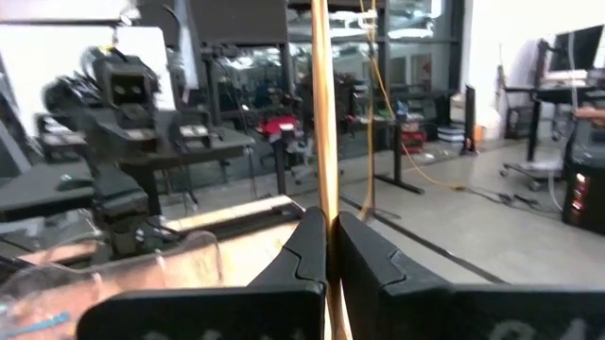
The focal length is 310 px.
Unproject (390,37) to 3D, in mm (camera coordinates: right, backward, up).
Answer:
(1188, -4390, 1911)

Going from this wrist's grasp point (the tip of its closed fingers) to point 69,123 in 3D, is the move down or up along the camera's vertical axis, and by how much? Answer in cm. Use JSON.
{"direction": "up", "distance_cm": 7.4}

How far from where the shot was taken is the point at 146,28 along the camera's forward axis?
2.734 metres

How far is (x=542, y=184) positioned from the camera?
3.097 meters

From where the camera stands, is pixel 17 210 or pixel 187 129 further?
pixel 17 210

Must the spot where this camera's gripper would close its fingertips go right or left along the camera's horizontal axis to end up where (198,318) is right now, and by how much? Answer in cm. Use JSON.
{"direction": "left", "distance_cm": 2.3}

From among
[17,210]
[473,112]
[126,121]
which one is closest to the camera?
[126,121]

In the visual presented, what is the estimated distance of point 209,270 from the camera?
568mm

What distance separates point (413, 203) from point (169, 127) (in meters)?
2.864

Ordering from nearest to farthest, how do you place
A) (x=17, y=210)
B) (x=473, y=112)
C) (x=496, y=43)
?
1. (x=17, y=210)
2. (x=473, y=112)
3. (x=496, y=43)

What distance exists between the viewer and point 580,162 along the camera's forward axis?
7.308ft

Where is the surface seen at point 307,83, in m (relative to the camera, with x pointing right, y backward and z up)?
(-0.006, -2.333, 0.657)

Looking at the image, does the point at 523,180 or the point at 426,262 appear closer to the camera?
the point at 426,262

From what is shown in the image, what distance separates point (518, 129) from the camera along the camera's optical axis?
4.932m

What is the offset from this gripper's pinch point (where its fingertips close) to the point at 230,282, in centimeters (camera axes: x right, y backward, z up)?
(-14.7, -42.0, -17.9)

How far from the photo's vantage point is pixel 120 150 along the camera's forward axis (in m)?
0.334

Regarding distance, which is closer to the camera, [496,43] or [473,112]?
[473,112]

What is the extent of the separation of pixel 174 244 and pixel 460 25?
5617 millimetres

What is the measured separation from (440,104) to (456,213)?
3.054 meters

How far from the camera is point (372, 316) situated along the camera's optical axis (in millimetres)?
65

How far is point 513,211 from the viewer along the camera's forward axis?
2656 millimetres

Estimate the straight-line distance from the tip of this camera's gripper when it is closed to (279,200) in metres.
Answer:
0.758

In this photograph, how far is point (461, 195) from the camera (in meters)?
3.074

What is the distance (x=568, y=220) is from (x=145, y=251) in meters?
2.970

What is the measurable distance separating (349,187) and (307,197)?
0.508 meters

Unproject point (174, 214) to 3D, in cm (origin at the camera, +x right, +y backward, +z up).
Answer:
(-130.5, -296.1, -44.1)

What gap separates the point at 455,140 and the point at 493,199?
2122 millimetres
